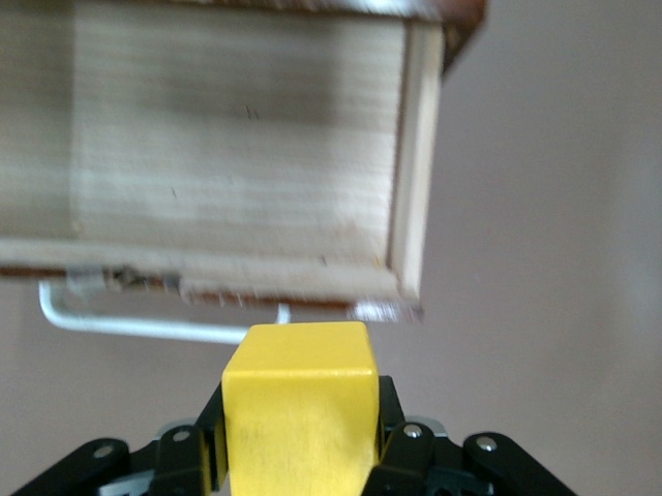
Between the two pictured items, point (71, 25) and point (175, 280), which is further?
point (71, 25)

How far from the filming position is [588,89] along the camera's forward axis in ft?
1.35

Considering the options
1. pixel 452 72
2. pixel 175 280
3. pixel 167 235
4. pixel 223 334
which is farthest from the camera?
pixel 452 72

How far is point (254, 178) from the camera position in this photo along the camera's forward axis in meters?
0.28

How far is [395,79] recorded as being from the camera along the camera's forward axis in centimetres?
28.1

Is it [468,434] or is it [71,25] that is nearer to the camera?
[71,25]

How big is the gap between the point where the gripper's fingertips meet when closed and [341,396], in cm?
4.1

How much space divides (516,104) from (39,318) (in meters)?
0.54

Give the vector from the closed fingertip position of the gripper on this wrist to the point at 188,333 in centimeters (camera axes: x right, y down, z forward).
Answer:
(-8.5, -0.5, 9.9)

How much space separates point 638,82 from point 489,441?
47.2 centimetres

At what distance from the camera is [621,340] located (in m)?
0.42

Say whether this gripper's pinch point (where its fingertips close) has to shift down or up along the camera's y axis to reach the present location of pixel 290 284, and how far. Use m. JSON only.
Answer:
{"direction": "up", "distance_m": 0.038}

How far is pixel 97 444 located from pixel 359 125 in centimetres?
24.0

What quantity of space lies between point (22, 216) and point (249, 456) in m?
0.26

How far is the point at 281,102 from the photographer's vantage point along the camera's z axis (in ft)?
0.93

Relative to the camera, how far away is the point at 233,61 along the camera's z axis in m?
0.28

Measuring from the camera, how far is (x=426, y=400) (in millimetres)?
412

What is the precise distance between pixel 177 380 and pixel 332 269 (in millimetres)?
238

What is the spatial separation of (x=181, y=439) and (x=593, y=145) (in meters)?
0.46

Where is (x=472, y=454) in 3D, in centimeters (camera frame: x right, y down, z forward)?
(3.6, 5.3, 10.3)

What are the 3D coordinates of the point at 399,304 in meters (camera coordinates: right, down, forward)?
(0.040, 0.033, 0.240)

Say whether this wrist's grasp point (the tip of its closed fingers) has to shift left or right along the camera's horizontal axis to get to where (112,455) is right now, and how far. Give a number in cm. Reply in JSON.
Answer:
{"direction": "left", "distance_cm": 4.7}

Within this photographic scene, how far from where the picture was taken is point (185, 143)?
28.3 cm

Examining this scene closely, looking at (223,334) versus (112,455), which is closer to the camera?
(112,455)

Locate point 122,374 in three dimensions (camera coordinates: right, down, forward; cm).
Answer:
(-21.6, 12.8, 40.6)

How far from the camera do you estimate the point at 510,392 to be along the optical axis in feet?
1.36

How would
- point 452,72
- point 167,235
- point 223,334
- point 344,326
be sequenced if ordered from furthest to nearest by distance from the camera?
point 452,72
point 167,235
point 223,334
point 344,326
